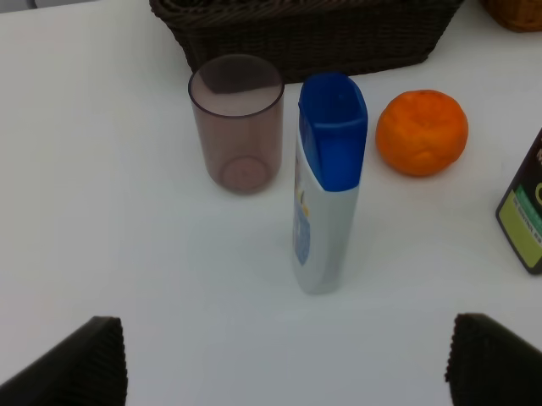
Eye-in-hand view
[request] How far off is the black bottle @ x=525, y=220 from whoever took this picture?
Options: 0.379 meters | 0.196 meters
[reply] 0.379 meters
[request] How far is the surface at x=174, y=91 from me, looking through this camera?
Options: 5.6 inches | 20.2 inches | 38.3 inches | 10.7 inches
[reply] 20.2 inches
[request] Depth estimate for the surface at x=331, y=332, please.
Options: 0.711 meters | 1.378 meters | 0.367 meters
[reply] 0.367 meters
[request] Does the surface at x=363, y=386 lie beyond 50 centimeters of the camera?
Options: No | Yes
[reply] No
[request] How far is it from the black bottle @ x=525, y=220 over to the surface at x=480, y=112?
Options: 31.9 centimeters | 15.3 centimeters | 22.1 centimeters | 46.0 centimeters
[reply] 15.3 centimeters
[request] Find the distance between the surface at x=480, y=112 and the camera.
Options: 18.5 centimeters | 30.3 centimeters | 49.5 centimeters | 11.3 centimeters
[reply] 49.5 centimeters
